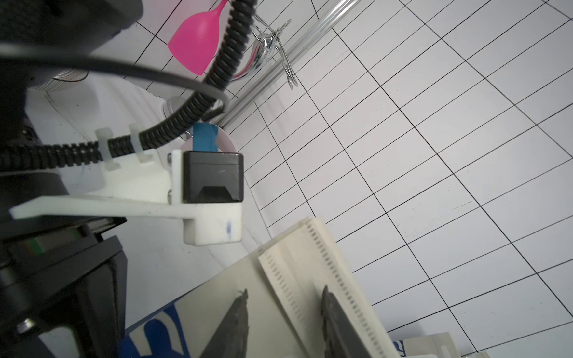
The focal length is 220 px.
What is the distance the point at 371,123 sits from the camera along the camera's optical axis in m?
0.581

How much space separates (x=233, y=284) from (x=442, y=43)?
0.693 meters

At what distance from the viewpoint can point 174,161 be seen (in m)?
0.112

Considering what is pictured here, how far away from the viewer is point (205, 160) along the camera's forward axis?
0.116m

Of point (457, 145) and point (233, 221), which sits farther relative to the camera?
point (457, 145)

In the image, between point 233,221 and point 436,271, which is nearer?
point 233,221

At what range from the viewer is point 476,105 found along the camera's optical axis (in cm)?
49.0

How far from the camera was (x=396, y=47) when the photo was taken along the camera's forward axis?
0.586 metres

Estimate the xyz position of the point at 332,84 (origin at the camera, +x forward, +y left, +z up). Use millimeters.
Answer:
(647, -134, 258)

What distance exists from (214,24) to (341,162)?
0.417 metres

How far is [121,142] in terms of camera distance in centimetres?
11.3

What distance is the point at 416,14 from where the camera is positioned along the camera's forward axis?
1.897 ft

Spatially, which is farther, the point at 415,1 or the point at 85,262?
the point at 415,1

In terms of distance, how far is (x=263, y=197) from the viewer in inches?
26.99

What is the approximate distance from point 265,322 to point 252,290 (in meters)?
0.014

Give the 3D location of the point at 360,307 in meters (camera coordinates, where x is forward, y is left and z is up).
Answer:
(0.094, -0.032, -0.052)

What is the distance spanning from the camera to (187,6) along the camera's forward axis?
48.4cm

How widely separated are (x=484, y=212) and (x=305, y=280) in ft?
1.755

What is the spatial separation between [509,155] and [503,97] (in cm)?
11.8

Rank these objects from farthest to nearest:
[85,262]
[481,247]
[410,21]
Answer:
[410,21] → [481,247] → [85,262]

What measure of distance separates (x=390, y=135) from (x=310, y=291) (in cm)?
54.4

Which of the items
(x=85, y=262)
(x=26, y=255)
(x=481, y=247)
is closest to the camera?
(x=26, y=255)

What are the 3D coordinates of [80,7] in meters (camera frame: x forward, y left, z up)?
(0.085, 0.080, 0.062)
